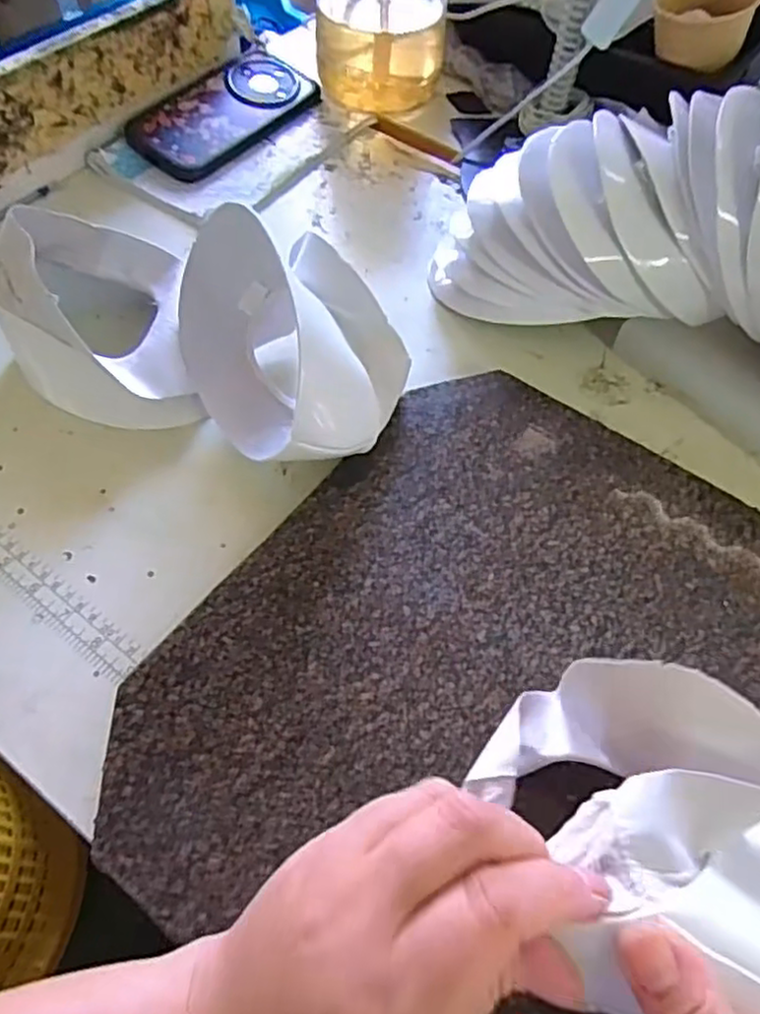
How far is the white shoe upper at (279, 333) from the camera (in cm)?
39.5
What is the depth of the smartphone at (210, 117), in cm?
58.5
